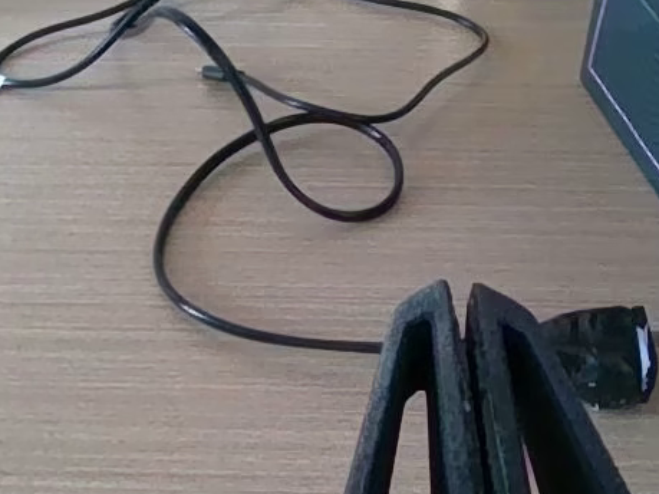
**Question:** is the chunky black plug near (610, 356) closer than 4.5 in to the camera
Write 1 for yes and 0 for no.
**Answer:** 0

**Question:** Where along the depth axis is the spot at pixel (452, 99), counting from the camera? Tell me briefly.
**Answer:** Maybe 16.1 in.

**Question:** For this image, determine the depth of the spot at pixel (277, 59). Tell me briefly.
**Answer:** About 17.2 in from the camera.

**Question:** Of the two, the spot at pixel (447, 15) and the spot at pixel (208, 296), which is closest to the camera? Answer in a sentence.
**Answer:** It's the spot at pixel (208, 296).

